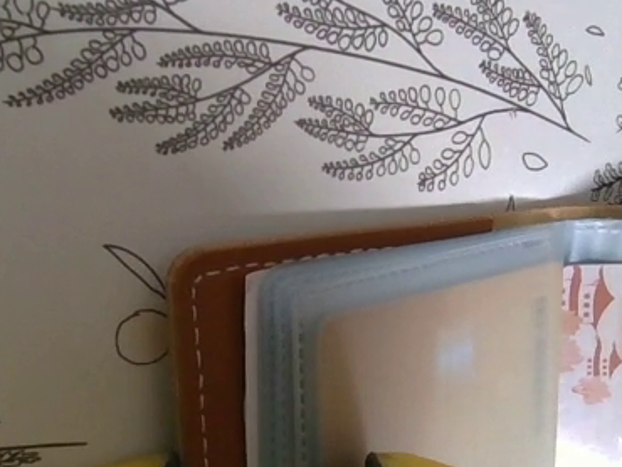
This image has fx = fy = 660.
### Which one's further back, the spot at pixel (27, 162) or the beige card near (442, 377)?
Looks like the beige card near (442, 377).

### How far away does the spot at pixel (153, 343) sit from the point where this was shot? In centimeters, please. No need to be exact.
About 9 centimeters from the camera.

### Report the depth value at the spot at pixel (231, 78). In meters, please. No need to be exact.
I'd say 0.09 meters.

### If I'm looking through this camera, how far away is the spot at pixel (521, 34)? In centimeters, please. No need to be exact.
12 centimeters from the camera.

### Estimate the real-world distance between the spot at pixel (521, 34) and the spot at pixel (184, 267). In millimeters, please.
Roughly 72 millimeters.

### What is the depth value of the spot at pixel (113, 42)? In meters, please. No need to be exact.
Around 0.08 meters.

